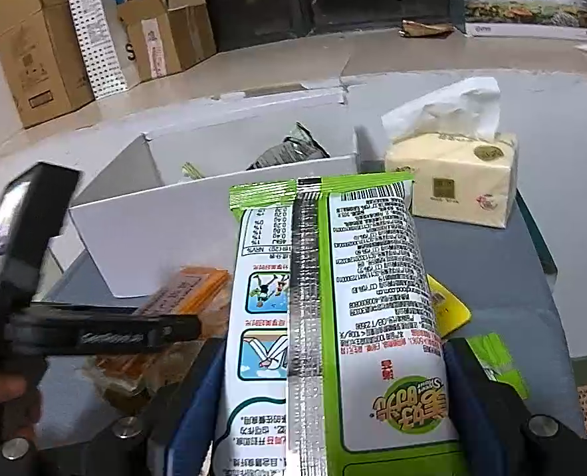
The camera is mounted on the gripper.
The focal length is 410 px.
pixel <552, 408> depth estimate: 0.220 m.
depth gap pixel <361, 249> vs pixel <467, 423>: 0.040 m.
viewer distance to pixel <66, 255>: 0.889 m.
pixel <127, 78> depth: 0.883 m.
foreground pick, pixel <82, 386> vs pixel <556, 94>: Pixel <82, 386>.
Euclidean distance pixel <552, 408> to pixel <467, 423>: 0.209 m.
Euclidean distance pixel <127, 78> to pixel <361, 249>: 0.958 m.
